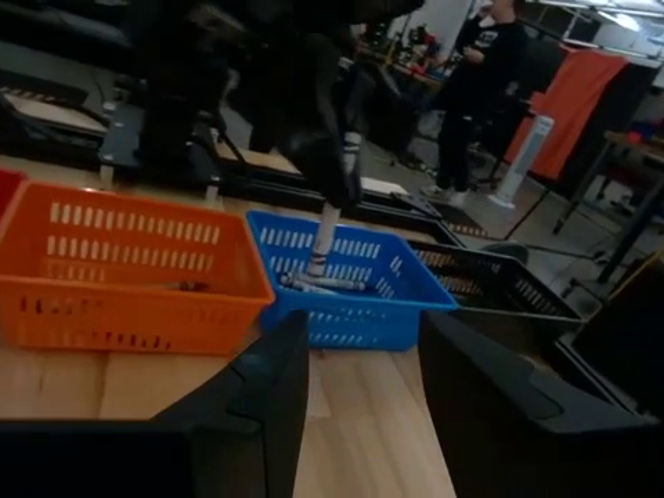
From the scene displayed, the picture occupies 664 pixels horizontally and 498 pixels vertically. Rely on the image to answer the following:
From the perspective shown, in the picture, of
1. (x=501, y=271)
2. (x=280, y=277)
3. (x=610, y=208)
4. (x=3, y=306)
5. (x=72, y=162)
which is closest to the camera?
(x=3, y=306)

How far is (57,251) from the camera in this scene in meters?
0.310

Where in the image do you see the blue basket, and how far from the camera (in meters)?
(352, 284), 0.422 meters

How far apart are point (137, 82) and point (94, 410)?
0.337m

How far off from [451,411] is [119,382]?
0.734 feet

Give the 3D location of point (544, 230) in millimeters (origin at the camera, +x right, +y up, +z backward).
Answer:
(1864, 164, -3978)

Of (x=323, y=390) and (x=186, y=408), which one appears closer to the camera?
(x=186, y=408)

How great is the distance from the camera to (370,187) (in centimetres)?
69.4

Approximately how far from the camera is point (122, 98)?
583 millimetres

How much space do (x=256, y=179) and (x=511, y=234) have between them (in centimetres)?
344.3

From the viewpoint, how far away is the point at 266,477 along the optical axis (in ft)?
0.209

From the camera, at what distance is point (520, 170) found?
4.298 m

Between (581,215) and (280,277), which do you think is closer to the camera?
(280,277)

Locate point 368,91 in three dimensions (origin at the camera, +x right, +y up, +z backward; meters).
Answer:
(0.021, 0.093, -0.265)

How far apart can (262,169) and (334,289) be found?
22.3cm

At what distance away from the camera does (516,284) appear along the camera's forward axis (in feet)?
1.606

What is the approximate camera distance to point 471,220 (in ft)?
11.841

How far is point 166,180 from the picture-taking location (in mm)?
473
